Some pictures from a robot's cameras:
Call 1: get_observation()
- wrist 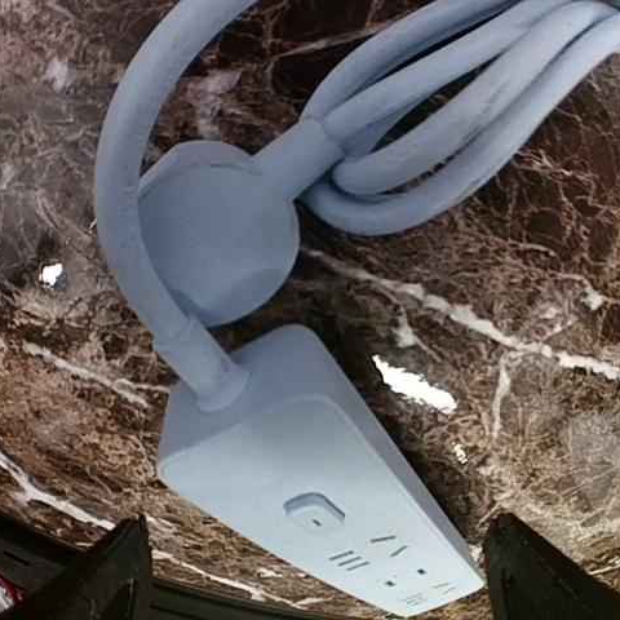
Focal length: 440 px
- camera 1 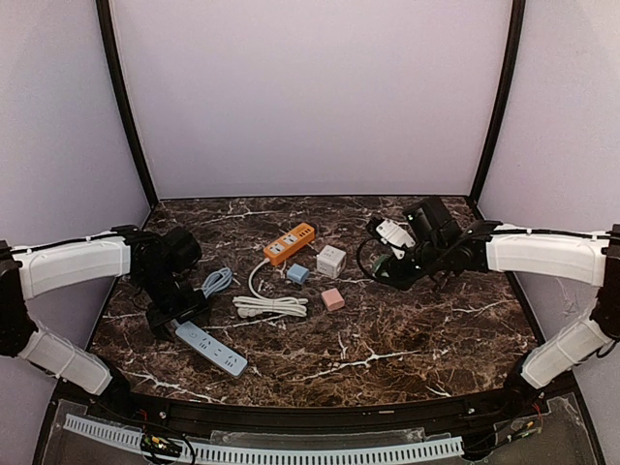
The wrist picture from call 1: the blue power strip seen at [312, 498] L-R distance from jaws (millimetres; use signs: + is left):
3
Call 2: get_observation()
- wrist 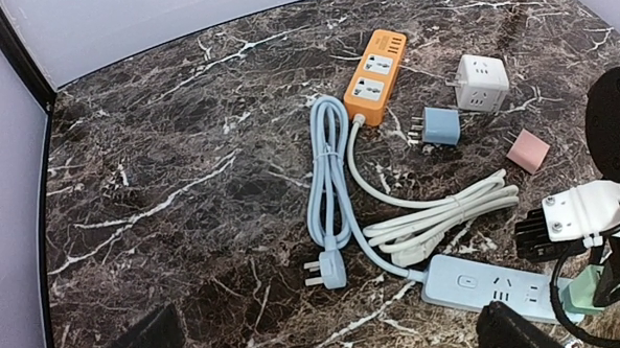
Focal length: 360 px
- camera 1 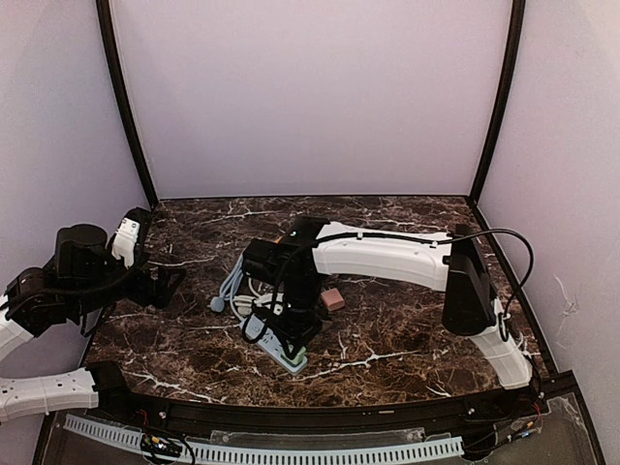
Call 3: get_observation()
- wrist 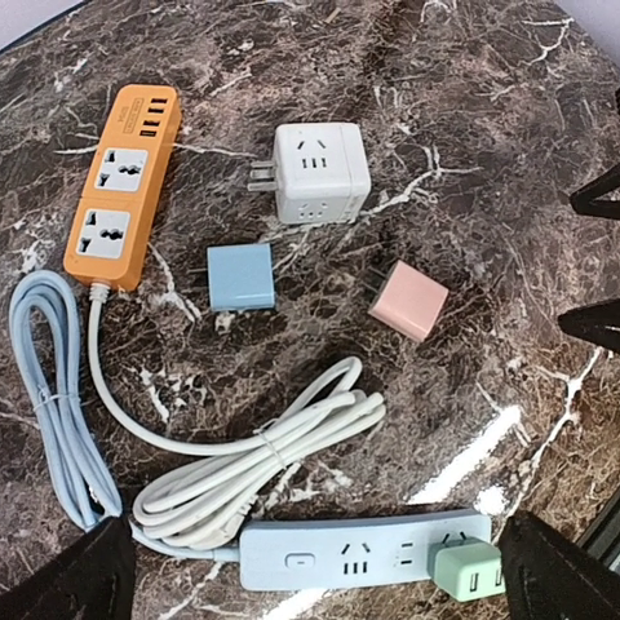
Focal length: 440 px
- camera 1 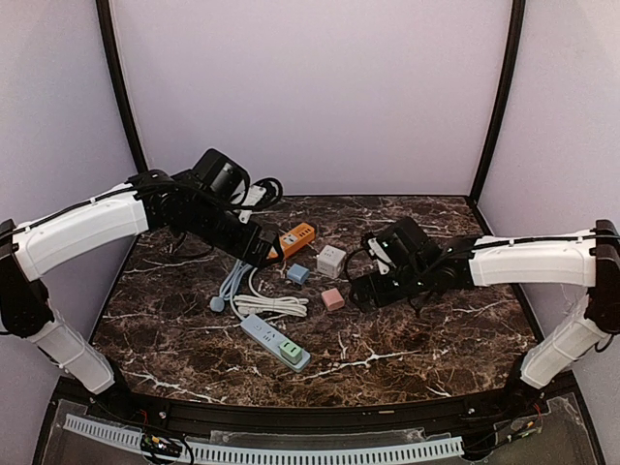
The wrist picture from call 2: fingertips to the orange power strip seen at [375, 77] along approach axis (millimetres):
381
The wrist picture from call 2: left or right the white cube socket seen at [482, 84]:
right
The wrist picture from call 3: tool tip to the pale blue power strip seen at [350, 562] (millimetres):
195
